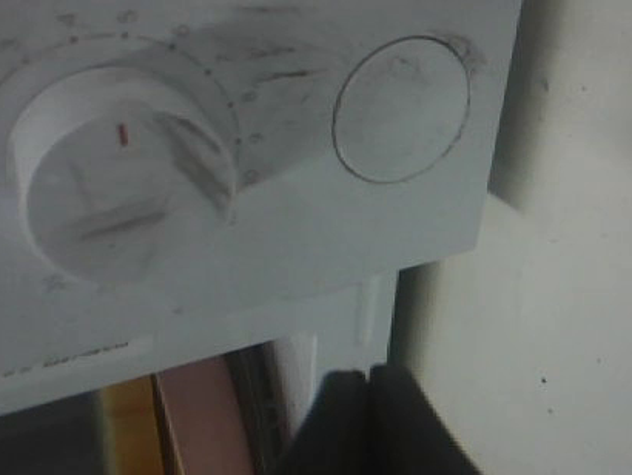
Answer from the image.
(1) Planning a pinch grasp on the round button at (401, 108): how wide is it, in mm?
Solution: approx. 33 mm
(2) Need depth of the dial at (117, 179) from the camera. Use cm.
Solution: approx. 12.9 cm
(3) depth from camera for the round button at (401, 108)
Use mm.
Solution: approx. 170 mm
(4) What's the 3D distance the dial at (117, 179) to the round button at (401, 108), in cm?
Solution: approx. 6.7 cm
